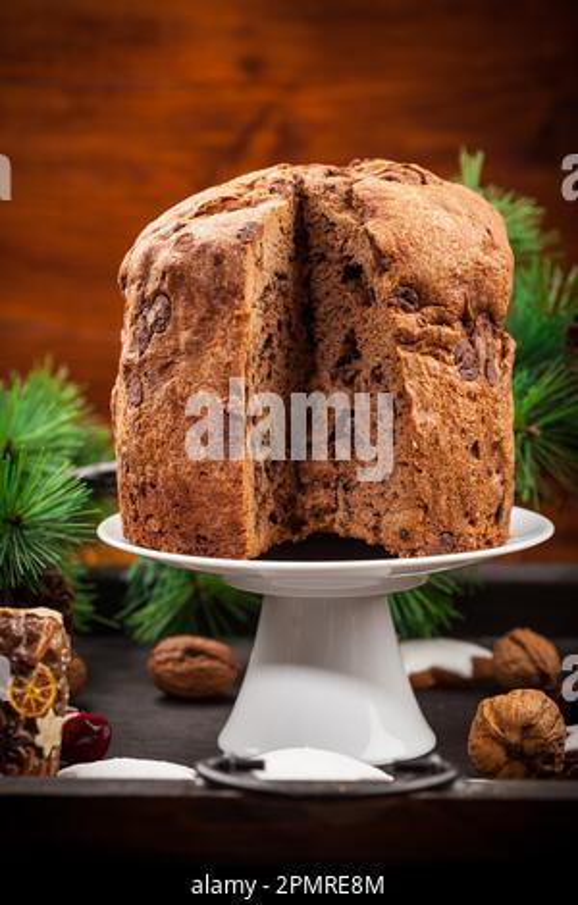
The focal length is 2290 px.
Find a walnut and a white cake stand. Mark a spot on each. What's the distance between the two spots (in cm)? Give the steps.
Walnut: pixel (517, 736), depth ≈ 96.0 cm
White cake stand: pixel (330, 647), depth ≈ 101.1 cm
Offset across the image ≈ 8.4 cm
Depth offset = 101.1 − 96.0 = 5.1 cm
Total distance = √(offset across the image² + depth offset²) = √(8.4² + 5.1²) = 9.8 cm
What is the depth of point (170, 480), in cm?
96.7
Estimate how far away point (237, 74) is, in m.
1.457
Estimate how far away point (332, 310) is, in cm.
100.4
